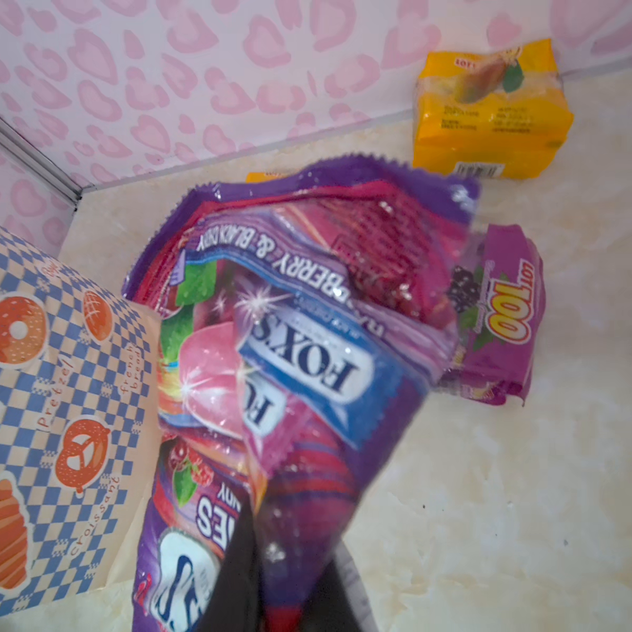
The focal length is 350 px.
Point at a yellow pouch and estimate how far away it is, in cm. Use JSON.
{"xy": [494, 117], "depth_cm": 33.7}
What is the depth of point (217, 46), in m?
0.477
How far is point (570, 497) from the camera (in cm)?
27.4
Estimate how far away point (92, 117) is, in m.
0.623
